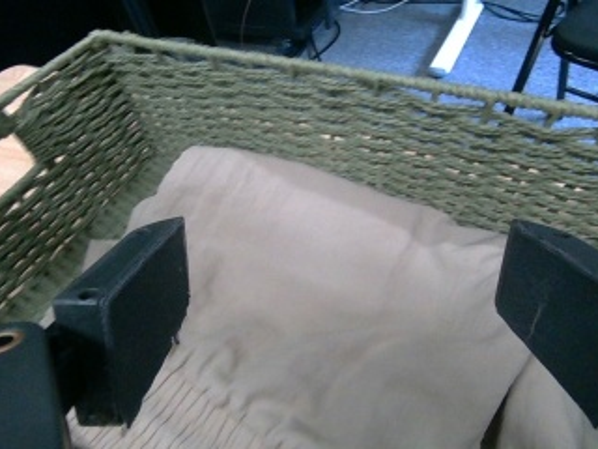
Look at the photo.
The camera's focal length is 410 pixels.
Depth reading at the spot at <436, 352>? The depth is 231 millimetres.
the spot at <327, 88> vs the spot at <296, 144>, which is further away Looks like the spot at <296, 144>.
Calculate the distance from the spot at <527, 165> to the spot at <436, 352>. Around 113 millimetres, point to point.
Give the depth of the spot at <522, 139> relative to the camera. Somewhere near 193 millimetres.
What's the range from the camera to the spot at <260, 274>? The camera is 278 millimetres from the spot at <260, 274>.
I need to know which of the spot at <527, 165> and the spot at <191, 352> is farther from the camera. The spot at <191, 352> is more distant.
